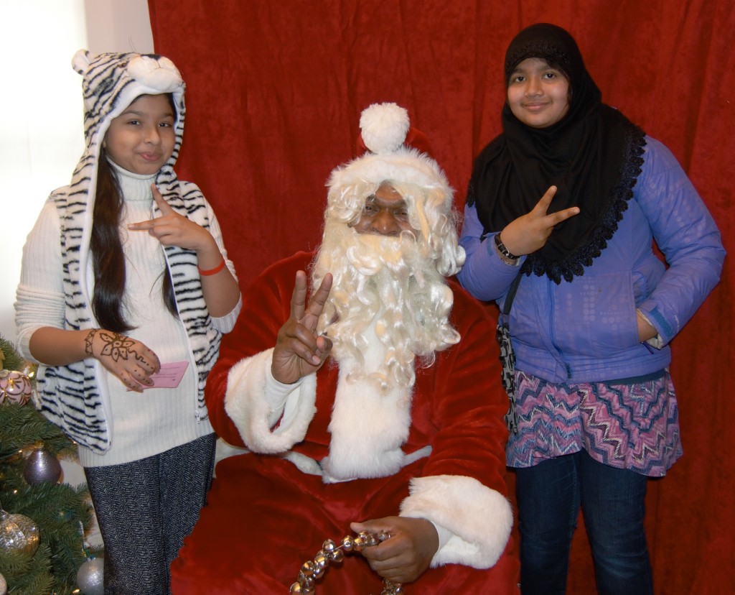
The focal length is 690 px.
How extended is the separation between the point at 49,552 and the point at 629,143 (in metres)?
2.15

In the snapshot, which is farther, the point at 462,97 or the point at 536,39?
the point at 462,97

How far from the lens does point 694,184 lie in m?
2.12

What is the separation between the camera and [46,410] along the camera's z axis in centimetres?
204

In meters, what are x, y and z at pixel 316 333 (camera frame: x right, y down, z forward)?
(-0.15, 0.10, 2.00)

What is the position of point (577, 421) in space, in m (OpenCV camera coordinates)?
(0.60, 0.36, 1.97)

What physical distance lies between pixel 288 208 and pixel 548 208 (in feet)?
3.61

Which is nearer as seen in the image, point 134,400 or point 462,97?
point 134,400

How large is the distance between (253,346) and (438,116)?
1.12m

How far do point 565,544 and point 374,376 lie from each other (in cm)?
84

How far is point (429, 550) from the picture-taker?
1694 millimetres

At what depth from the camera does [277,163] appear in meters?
2.65

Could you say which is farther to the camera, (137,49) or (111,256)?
(137,49)

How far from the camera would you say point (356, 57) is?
2.56 meters

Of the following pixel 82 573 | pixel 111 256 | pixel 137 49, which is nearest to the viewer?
pixel 111 256

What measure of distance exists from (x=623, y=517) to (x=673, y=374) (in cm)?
59

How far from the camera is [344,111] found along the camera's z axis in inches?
102

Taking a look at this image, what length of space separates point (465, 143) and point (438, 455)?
119cm

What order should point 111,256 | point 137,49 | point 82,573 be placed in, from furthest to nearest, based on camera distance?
point 137,49 > point 82,573 > point 111,256

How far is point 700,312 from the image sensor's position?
2.21m

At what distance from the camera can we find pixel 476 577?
1.75 meters

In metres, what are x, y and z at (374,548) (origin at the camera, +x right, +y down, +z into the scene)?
(0.02, 0.59, 1.62)

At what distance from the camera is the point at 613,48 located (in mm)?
2287
